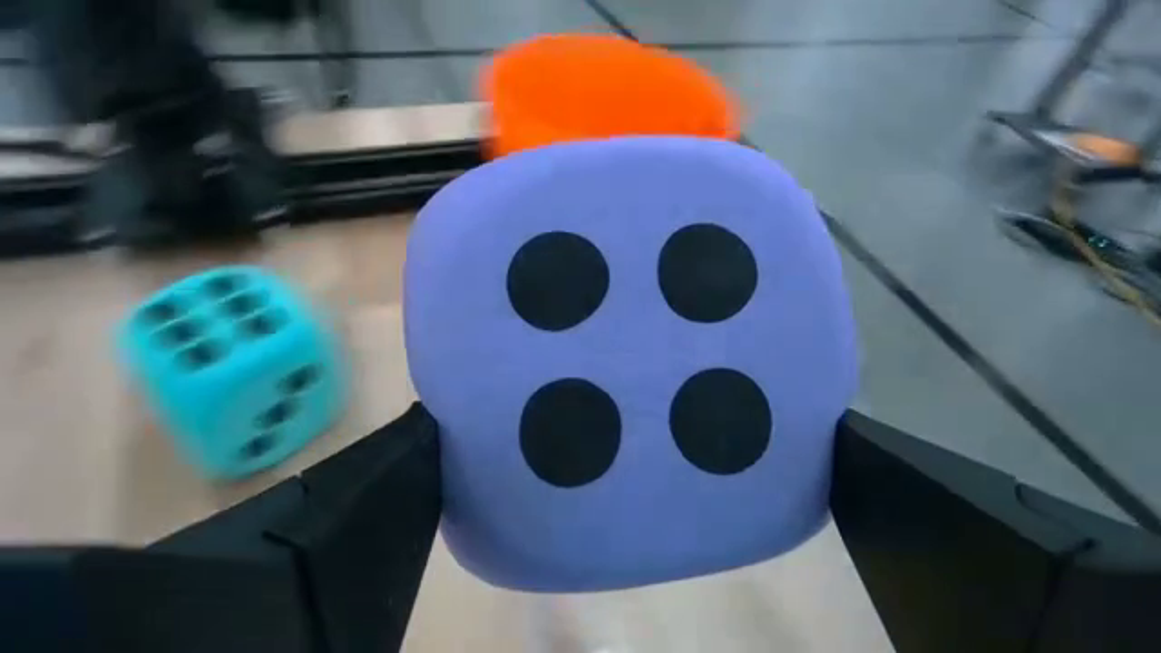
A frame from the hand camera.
> Range to the die near (630, 318)?
Options: 25 millimetres | 39 millimetres | 98 millimetres | 62 millimetres
98 millimetres
> Before the grasp: does the die near (630, 318) fit within a 200 millimetres grip aperture?
Options: Yes | No
Yes
